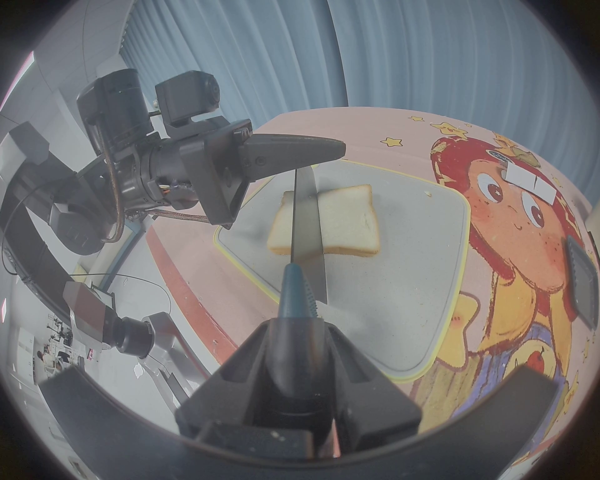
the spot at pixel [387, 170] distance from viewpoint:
18.2 cm
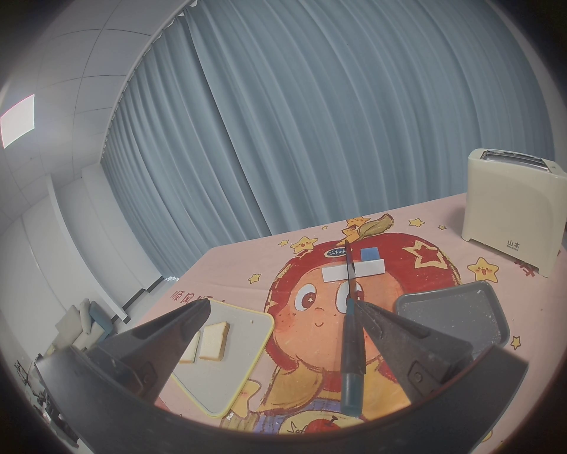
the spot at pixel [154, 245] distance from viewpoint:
210.3 cm
